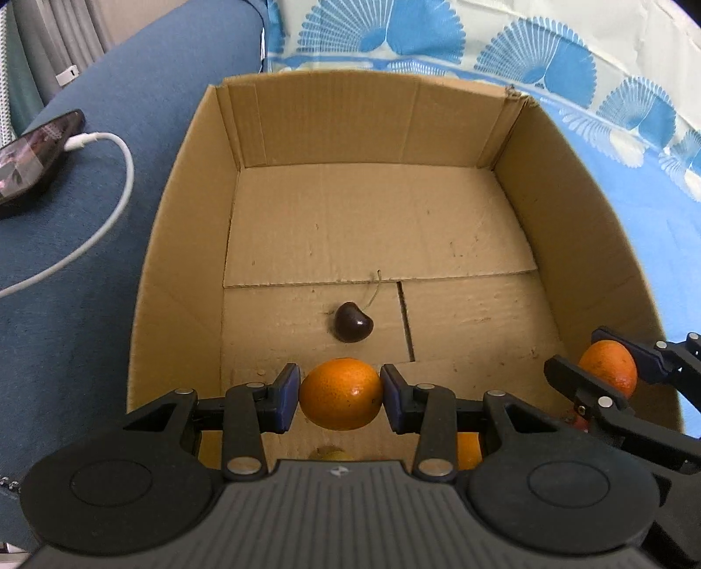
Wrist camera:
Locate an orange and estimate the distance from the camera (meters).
(341, 392), 0.12 m

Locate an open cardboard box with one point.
(189, 228)

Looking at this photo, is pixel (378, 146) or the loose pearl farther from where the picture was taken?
I can't spot any loose pearl.

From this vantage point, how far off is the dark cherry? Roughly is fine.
Roughly 0.21 m

